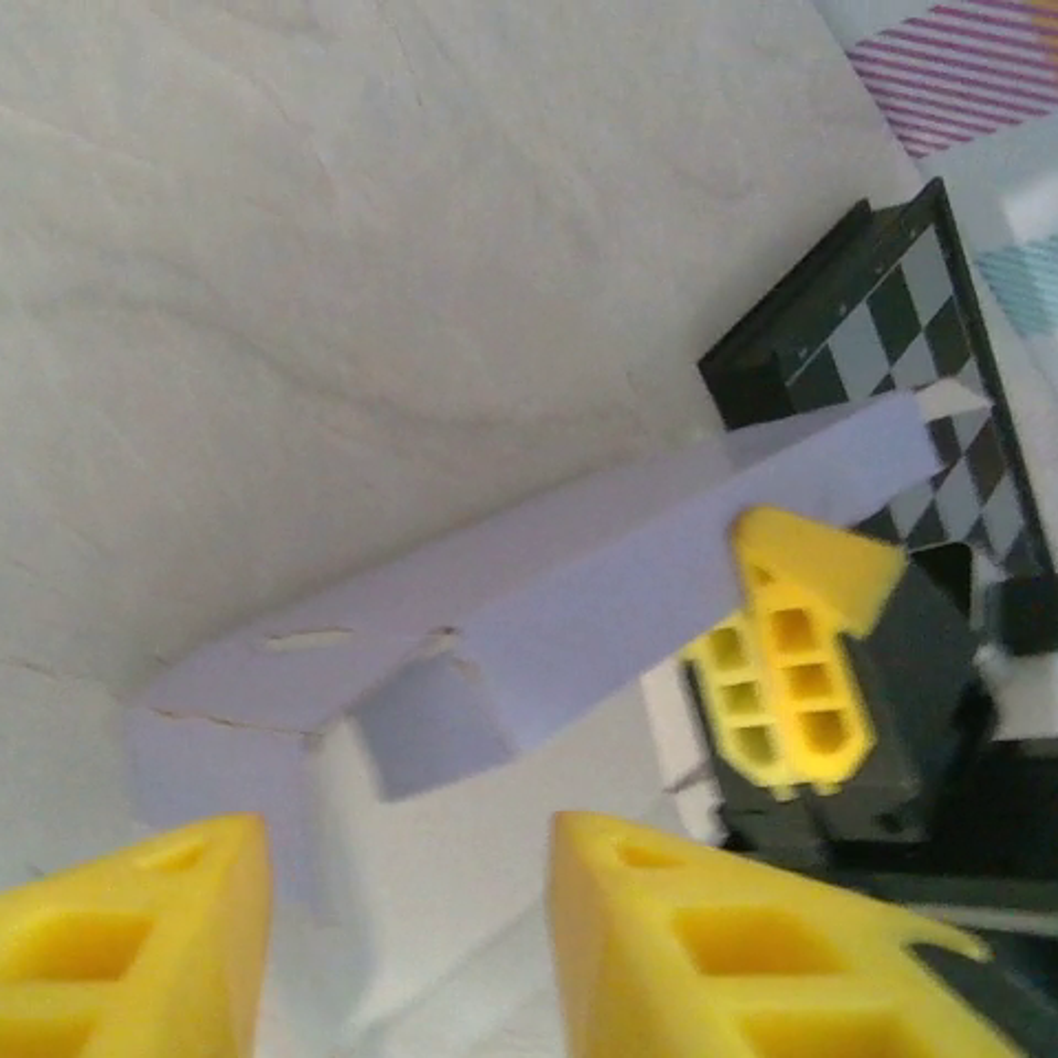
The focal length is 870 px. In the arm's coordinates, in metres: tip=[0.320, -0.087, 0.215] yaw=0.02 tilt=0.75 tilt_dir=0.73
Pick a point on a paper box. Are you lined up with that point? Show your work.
Paper box: at (591, 596)
Spot straight below the gripper: (17, 655)
Gap right in the image ≈ 0.084 m
Gap up in the image ≈ 0.021 m
Image right, in the arm's axes = (cos(yaw), sin(yaw)) = (cos(0.02), sin(0.02)) = (1.000, 0.020)
Image up, in the arm's axes = (-sin(yaw), cos(yaw)) = (-0.020, 1.000)
Move = gap right × image right + gap up × image up = 0.084 × (1.000, 0.020) + 0.021 × (-0.020, 1.000) = (0.084, 0.023) m
New position = tip + move = (0.320, -0.087) + (0.084, 0.023) = (0.404, -0.064) m
Length of the move = √(0.084² + 0.023²) = 0.087 m
Lined up (within 0.02 m)? 0.087 ≥ 0.02, so no
